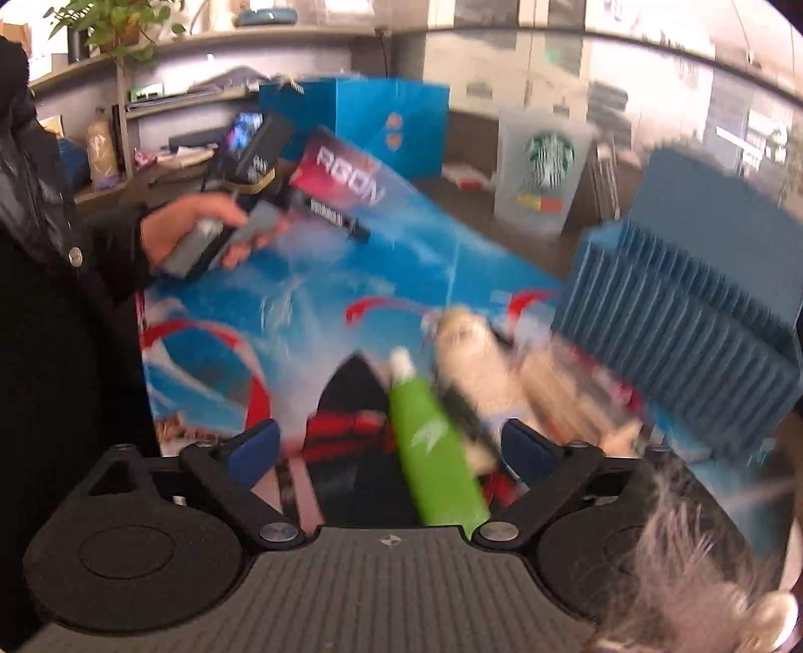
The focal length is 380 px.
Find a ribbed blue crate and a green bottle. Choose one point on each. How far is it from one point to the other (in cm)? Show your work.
Ribbed blue crate: at (651, 311), depth ≈ 22.7 cm
Green bottle: at (447, 495), depth ≈ 16.6 cm
Offset in the image plane ≈ 19.0 cm
Depth offset = 22.7 − 16.6 = 6.1 cm
Distance = √(offset in the image plane² + depth offset²) = √(19.0² + 6.1²) = 20.0 cm
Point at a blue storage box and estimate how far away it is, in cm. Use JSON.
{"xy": [391, 118], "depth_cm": 57.3}
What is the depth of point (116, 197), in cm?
68.9
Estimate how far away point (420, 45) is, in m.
0.797
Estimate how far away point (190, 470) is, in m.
0.074
